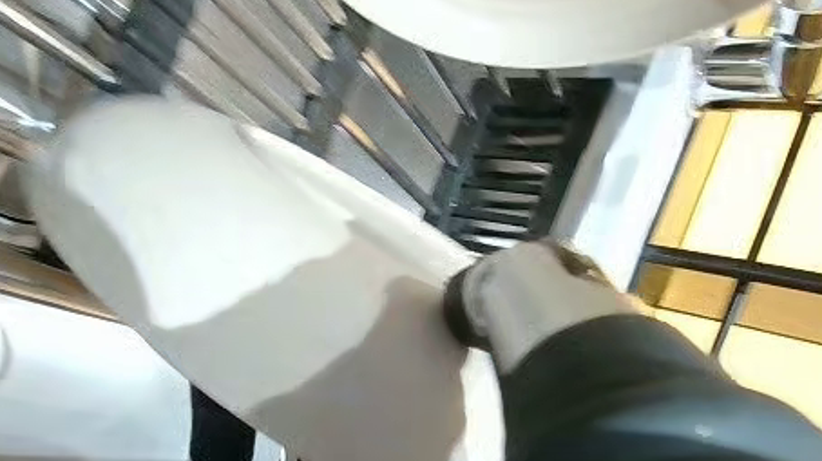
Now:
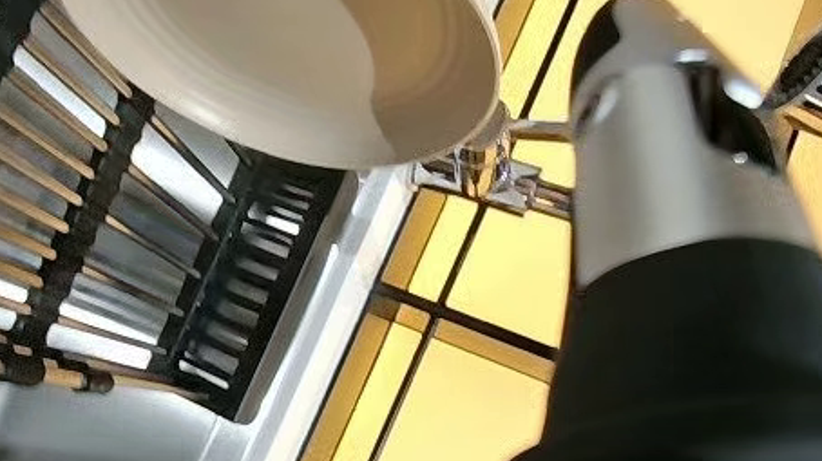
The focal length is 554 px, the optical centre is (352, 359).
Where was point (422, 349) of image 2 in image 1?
[722, 333]
